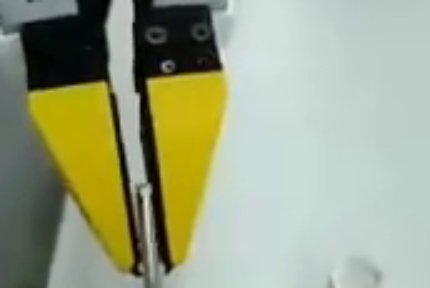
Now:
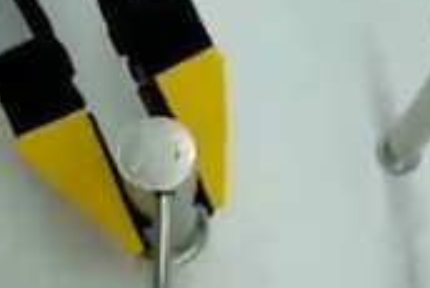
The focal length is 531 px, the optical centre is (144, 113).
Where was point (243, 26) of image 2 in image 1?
[365, 197]
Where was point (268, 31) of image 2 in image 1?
[384, 201]
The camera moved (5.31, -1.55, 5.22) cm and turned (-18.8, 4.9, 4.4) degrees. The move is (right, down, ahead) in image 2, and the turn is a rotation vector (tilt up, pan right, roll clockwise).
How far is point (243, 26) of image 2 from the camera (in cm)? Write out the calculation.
Match in image 1: (365, 197)
Lens distortion: too large to triangulate
Depth ≈ 22.3 cm
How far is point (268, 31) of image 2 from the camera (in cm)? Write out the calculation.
Match in image 1: (384, 201)
Lens distortion: too large to triangulate
Depth ≈ 22.1 cm
